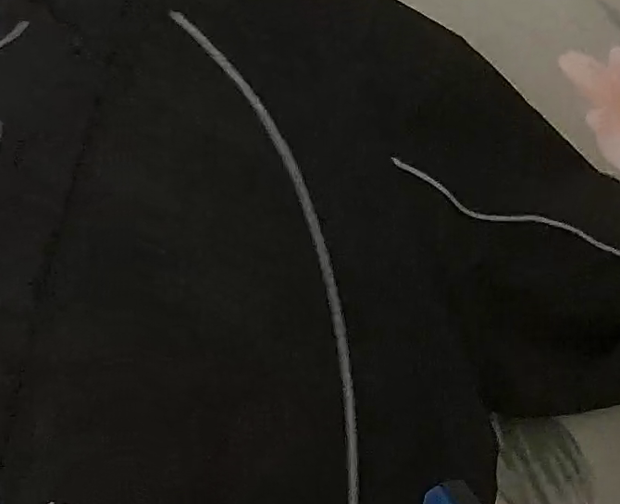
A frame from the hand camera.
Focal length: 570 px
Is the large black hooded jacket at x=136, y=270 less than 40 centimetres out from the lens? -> yes
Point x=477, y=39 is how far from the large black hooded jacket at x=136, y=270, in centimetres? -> Roughly 34.3 centimetres in a straight line.
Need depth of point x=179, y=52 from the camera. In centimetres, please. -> It's 30.9 centimetres away.
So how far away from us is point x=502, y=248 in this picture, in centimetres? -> It's 28.1 centimetres away.
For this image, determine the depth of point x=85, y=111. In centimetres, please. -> 28.9 centimetres.
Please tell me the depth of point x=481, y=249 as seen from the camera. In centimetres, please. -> Depth: 28.1 centimetres.
